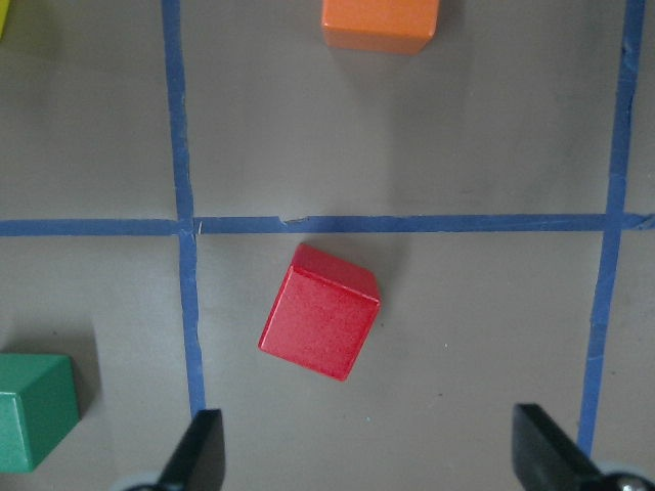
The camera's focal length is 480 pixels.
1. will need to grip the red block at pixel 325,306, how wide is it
4.8 centimetres
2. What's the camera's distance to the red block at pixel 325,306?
23.5 centimetres
